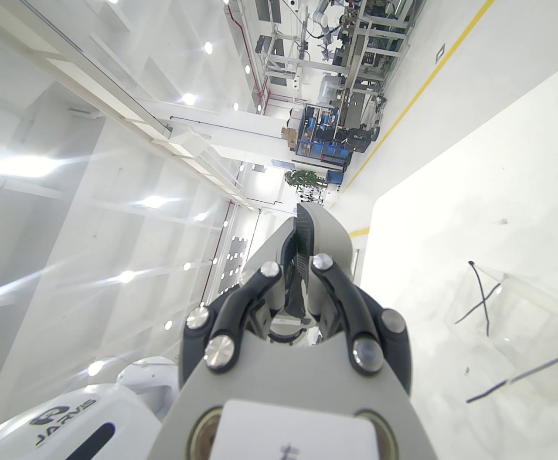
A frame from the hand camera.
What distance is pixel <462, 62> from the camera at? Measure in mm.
1547

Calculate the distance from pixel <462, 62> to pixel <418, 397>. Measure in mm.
2254

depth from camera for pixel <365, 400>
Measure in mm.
52

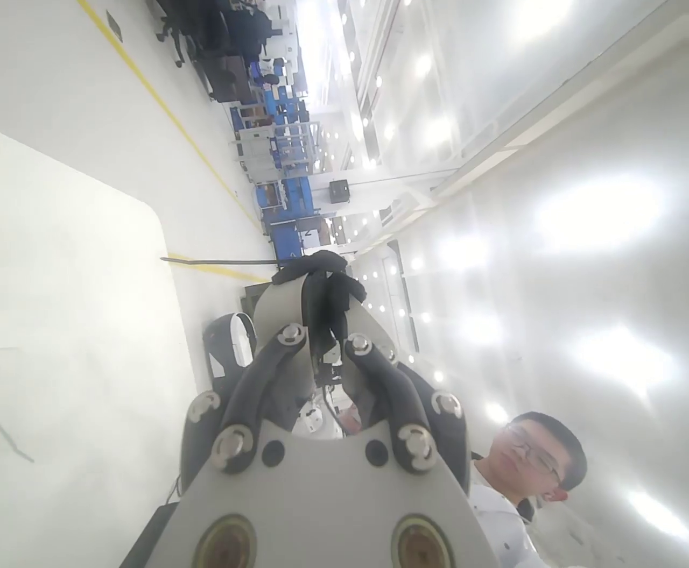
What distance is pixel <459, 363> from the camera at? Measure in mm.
5459

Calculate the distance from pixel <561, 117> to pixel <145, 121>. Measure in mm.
4867

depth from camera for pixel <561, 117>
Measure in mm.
3245

